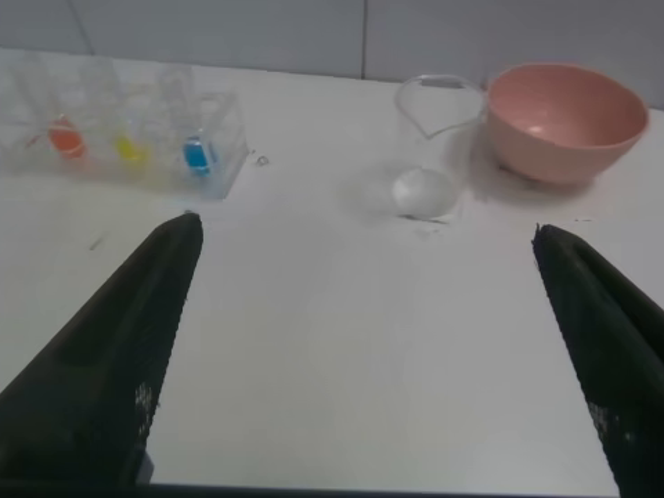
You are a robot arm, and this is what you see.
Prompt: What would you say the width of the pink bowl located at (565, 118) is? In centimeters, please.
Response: 14.2

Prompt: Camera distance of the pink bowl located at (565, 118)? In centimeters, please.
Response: 48.5

